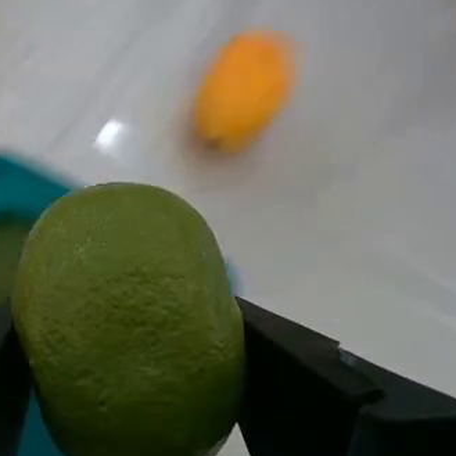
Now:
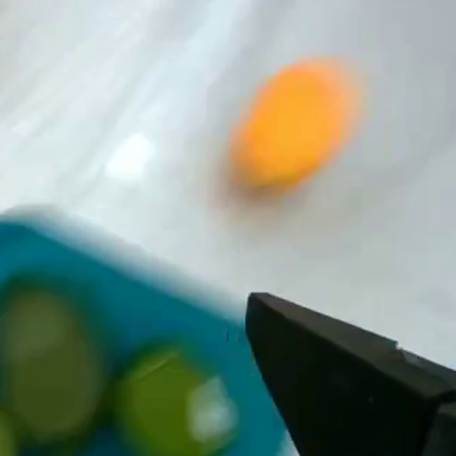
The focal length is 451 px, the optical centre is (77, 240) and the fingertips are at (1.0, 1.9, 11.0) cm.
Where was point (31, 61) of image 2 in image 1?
[11, 26]
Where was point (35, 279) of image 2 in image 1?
[10, 217]
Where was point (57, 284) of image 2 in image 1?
[29, 220]
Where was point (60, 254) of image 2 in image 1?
[30, 189]
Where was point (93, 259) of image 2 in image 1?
[60, 191]
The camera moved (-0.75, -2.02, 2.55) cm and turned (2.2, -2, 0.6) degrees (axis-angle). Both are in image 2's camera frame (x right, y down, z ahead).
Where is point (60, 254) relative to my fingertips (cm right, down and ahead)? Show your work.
Same point in image 1: (30, 189)
Lens distortion: small
With the camera's turn undone = (30, 189) rotated by (-2.2, 2, -0.6) degrees = (46, 207)
Disparity in y = 207 − 254 = -47 px
Pixels from centre = 207 − 240 = -33 px
Depth = (focal length × move down − pixels from centre × move ahead) / disparity = (451 × (-2.02) − (-33) × 2.55) / (-47) = (-911.02 − (-84.15)) / (-47) = -826.87 / (-47) = 17.6 cm
Right of the camera = (x − centre x) × depth / focal length = (60 − 77) × 17.6 / 451 = -0.7 cm
Down from the camera = (y − centre y) × depth / focal length = (254 − 240) × 17.6 / 451 = 0.5 cm
From the fingertips = (right, down, depth) − fingertips = (-0.7, 0.5, 17.6) − (1.0, 1.9, 11.0) = (-1.7, -1.4, 6.6) cm
If I closed now, would that point be between the fingertips? no
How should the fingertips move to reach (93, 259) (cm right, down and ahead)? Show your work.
Same point in image 1: (60, 191)
Lens distortion: small
With the camera's turn undone = (60, 191) rotated by (-2.2, 2, -0.6) degrees = (75, 209)
Disparity in y = 209 − 259 = -50 px
Pixels from centre = 209 − 240 = -31 px
Depth = (focal length × move down − pixels from centre × move ahead) / disparity = (451 × (-2.02) − (-31) × 2.55) / (-50) = (-911.02 − (-79.05)) / (-50) = -831.97 / (-50) = 16.6 cm
Right of the camera = (x − centre x) × depth / focal length = (93 − 77) × 16.6 / 451 = 0.6 cm
Down from the camera = (y − centre y) × depth / focal length = (259 − 240) × 16.6 / 451 = 0.7 cm
From the fingertips = (right, down, depth) − fingertips = (0.6, 0.7, 16.6) − (1.0, 1.9, 11.0) = (-0.4, -1.2, 5.6) cm
If I closed now, would that point be between the fingertips? no
